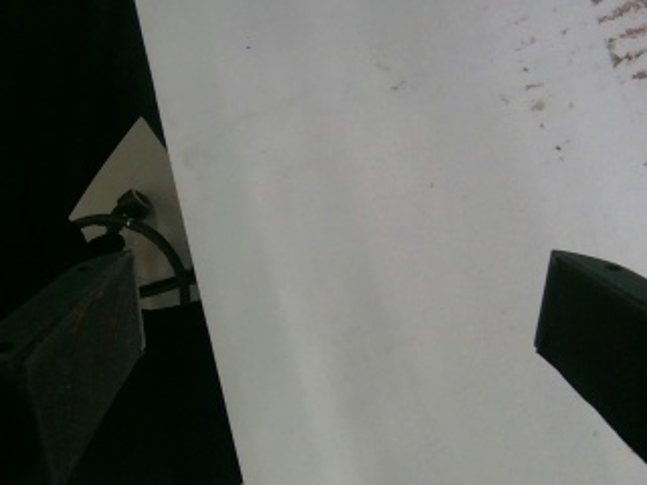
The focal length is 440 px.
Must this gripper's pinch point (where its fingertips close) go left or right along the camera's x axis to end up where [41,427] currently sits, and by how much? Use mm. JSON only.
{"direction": "left", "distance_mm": 42}

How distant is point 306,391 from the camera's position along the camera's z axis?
0.22m

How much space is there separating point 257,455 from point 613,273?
184 millimetres

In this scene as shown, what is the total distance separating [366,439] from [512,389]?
0.238 ft

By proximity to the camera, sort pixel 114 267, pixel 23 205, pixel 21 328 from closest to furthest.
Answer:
pixel 21 328 < pixel 114 267 < pixel 23 205

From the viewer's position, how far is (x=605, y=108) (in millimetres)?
216

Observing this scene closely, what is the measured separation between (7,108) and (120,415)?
0.26 m

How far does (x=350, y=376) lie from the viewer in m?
0.21

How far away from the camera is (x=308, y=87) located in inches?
8.89

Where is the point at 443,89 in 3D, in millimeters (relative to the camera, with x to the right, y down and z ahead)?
(60, -76, 222)

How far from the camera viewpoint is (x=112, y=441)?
1.054 feet

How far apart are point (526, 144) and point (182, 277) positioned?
0.65 metres

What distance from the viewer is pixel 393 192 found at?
0.22m

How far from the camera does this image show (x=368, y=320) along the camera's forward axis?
8.52 inches

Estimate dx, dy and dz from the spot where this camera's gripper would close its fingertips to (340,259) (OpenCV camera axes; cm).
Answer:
(0.6, 0.2, 10.6)

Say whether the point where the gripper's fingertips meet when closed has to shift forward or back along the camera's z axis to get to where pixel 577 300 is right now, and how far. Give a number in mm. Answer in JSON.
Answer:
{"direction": "back", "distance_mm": 24}

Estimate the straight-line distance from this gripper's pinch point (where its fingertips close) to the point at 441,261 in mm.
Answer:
117

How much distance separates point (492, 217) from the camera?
21.6 centimetres

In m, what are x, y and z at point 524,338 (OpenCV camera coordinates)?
(0.094, 0.045, 0.212)

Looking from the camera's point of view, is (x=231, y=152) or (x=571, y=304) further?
(x=231, y=152)

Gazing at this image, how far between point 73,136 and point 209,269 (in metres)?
0.25

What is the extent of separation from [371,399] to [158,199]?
79.4cm

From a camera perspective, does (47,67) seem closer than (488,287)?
No

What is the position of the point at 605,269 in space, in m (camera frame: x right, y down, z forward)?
(0.054, 0.005, 0.088)

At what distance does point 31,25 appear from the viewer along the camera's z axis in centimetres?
35.2

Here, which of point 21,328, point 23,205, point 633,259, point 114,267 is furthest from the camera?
point 23,205

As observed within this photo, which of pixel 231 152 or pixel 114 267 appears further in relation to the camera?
pixel 231 152
